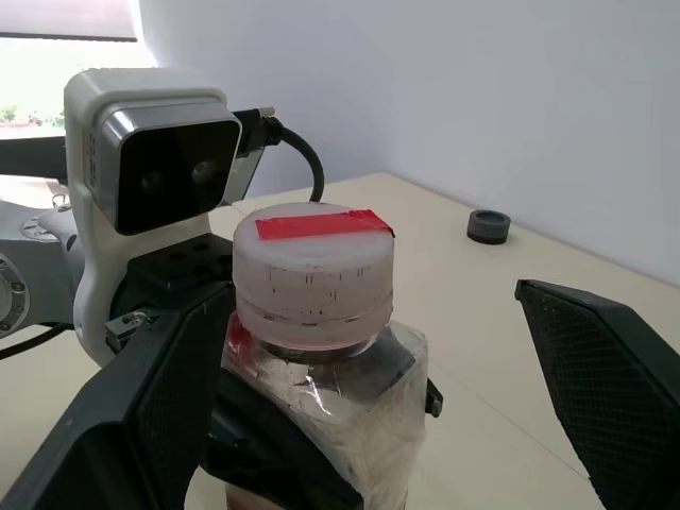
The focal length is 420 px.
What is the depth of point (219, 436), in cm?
10.6
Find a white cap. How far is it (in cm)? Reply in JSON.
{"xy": [310, 272], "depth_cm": 8.7}
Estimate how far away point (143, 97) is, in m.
0.12
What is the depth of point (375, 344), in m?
0.11
